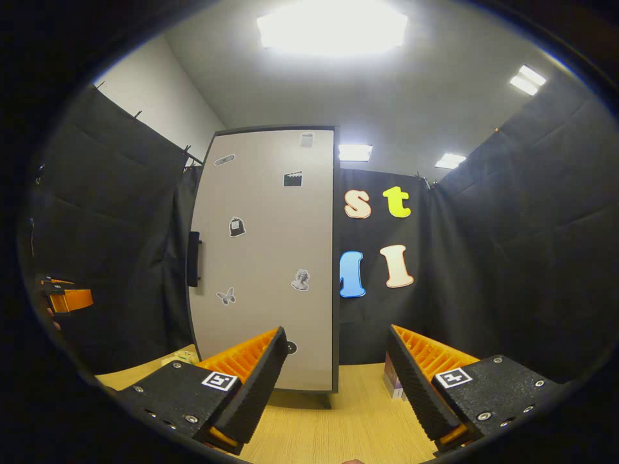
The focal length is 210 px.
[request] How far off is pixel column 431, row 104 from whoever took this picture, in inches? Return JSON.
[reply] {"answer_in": 61.2}
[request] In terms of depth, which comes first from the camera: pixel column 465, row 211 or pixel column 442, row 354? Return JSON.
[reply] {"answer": "pixel column 442, row 354"}
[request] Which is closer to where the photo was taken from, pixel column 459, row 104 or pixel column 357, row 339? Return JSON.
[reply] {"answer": "pixel column 357, row 339"}
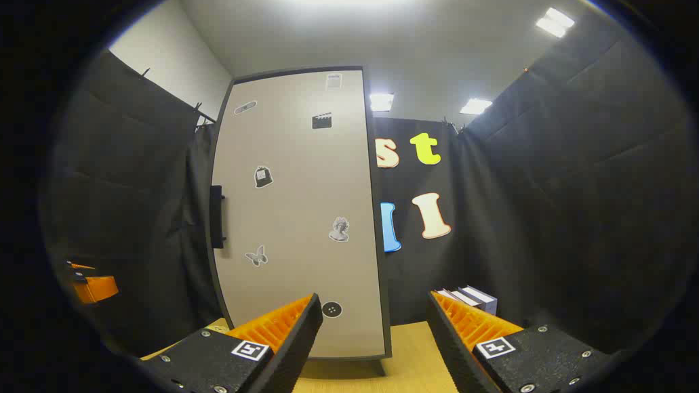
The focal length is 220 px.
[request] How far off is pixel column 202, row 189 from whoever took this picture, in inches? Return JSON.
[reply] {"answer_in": 47.0}
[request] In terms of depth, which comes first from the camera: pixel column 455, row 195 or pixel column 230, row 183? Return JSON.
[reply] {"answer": "pixel column 230, row 183"}
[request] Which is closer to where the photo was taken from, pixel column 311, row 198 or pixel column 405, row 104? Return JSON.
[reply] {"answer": "pixel column 311, row 198"}
